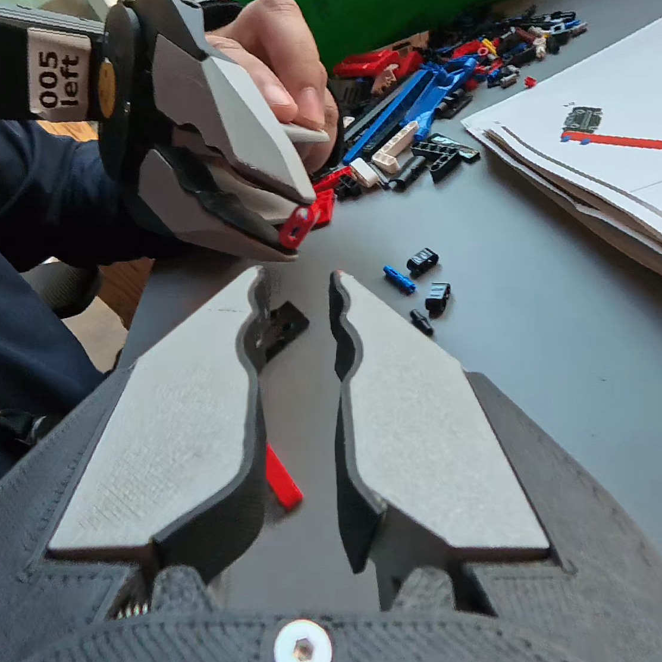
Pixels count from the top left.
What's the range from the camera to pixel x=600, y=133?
24.4 centimetres
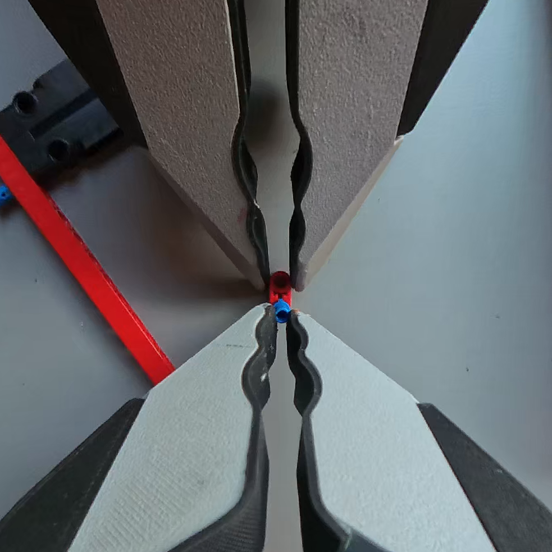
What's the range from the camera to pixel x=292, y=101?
11.0 centimetres
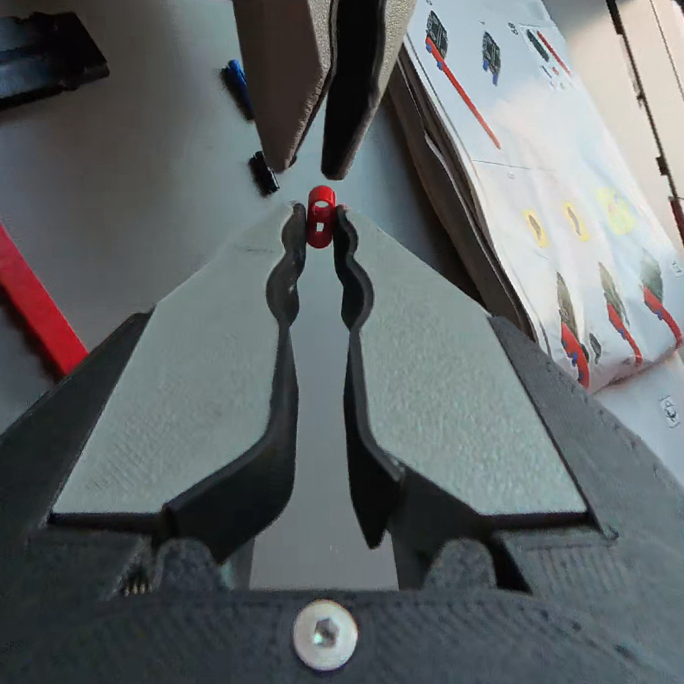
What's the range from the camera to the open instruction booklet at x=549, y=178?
30.0 centimetres
